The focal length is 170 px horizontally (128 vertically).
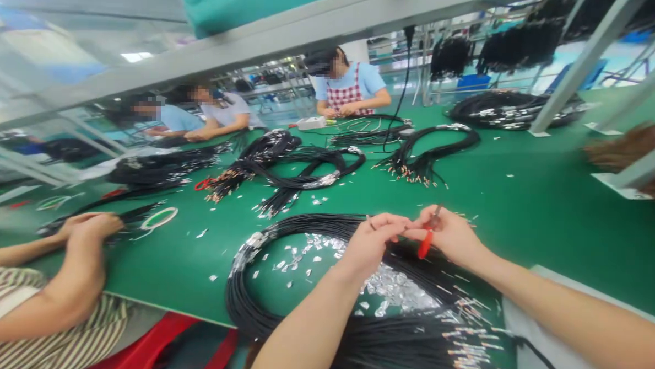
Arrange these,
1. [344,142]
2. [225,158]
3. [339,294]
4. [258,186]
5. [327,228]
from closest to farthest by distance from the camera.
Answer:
[339,294] → [327,228] → [258,186] → [344,142] → [225,158]

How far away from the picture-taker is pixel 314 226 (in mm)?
434

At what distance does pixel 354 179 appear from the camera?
0.545 m

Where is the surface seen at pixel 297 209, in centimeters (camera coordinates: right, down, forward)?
(-8.2, 9.3, 51.5)

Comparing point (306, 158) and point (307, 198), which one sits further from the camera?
point (306, 158)

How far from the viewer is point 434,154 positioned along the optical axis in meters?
0.511

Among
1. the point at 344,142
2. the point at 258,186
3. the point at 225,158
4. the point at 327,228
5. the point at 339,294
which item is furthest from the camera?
the point at 225,158

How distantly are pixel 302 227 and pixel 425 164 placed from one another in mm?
427

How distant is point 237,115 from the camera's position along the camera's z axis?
1461 mm

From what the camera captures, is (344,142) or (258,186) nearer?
(258,186)

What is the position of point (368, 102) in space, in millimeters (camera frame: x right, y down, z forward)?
(221, -590, 885)

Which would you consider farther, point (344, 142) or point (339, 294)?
point (344, 142)

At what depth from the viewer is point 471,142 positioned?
1.683ft

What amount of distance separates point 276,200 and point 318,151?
0.336 metres

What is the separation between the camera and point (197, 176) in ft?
2.956

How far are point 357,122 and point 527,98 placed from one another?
77.4cm

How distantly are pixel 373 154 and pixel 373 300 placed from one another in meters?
0.540

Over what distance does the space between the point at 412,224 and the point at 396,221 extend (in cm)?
2.8

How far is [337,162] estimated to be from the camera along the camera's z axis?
1.979 ft

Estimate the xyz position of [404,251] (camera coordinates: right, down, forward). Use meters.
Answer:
(0.149, 0.171, 0.324)

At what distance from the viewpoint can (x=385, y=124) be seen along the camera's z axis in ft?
2.692

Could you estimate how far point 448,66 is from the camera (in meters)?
1.652

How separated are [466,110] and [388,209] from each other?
71.4 centimetres
